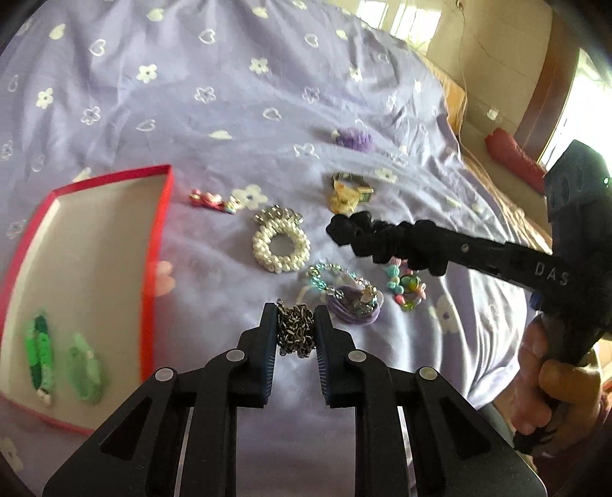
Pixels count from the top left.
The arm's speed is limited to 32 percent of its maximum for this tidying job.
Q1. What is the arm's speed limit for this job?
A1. 32 percent of maximum

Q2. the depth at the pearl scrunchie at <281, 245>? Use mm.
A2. 234 mm

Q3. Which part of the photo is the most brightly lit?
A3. The upper right is brightest, where daylight comes in through the windows.

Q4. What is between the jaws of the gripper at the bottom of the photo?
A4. A small, dark silvery bunched-up item is between the jaws.

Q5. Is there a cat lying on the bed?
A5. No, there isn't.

